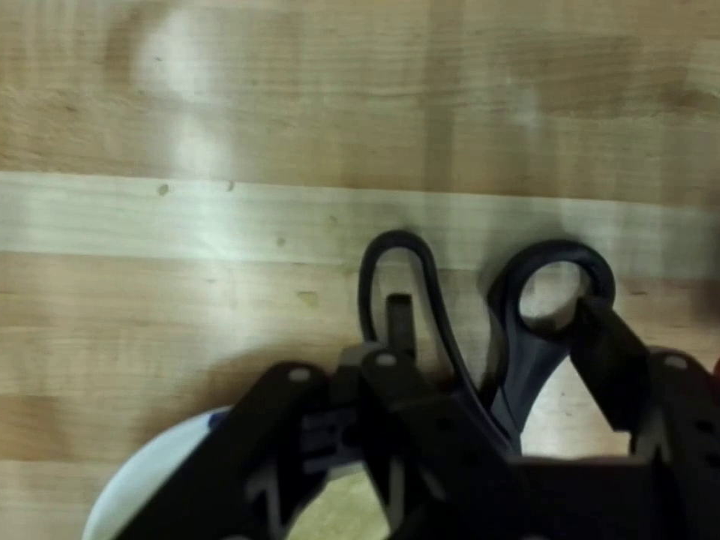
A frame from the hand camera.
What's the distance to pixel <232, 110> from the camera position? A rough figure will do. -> 0.18 meters.
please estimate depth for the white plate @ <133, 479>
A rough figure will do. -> 0.18 meters.
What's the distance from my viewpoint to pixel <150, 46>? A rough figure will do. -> 0.18 meters.
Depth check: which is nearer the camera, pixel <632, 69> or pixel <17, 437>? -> Pixel <632, 69>.
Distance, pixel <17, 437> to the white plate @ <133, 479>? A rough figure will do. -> 0.06 meters.
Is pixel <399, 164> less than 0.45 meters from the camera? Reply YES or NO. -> YES.
